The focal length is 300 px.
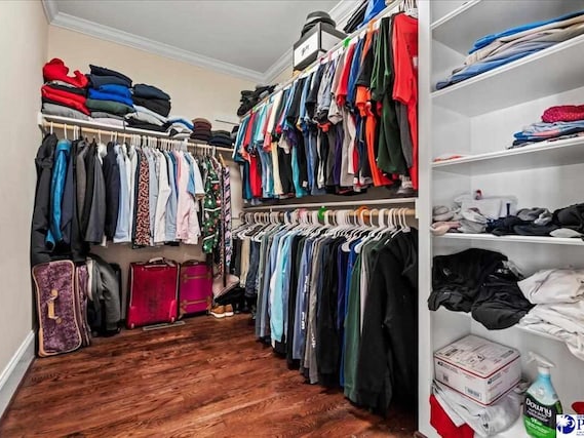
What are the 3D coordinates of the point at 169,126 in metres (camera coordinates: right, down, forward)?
(-1.17, -0.89, 2.86)

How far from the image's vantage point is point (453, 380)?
120 cm

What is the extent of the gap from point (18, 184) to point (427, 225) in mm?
2288

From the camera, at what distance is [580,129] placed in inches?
35.2

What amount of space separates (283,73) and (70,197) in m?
2.42

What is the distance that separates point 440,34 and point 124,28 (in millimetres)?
2846

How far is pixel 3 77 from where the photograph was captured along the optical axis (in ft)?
5.00

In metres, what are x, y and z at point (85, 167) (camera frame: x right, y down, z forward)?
(-1.61, -0.40, 2.33)

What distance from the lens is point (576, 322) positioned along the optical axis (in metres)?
0.90

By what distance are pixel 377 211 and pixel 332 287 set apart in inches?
19.8

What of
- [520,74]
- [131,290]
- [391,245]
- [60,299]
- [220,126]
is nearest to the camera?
[520,74]

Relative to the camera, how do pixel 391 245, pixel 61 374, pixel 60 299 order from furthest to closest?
1. pixel 60 299
2. pixel 61 374
3. pixel 391 245

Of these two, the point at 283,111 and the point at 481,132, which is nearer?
the point at 481,132

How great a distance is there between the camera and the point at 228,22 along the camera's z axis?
2.63 metres

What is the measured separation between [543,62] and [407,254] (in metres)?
0.86

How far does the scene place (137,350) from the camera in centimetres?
215

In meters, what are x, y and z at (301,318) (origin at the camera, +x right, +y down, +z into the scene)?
(0.06, 0.58, 1.73)

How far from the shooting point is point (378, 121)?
145 centimetres

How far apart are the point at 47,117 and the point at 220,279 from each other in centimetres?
197

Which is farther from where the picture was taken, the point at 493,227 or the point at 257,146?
the point at 257,146

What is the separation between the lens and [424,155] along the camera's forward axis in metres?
1.26

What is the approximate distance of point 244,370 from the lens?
1.83 m

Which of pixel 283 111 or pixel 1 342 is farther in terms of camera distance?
pixel 283 111
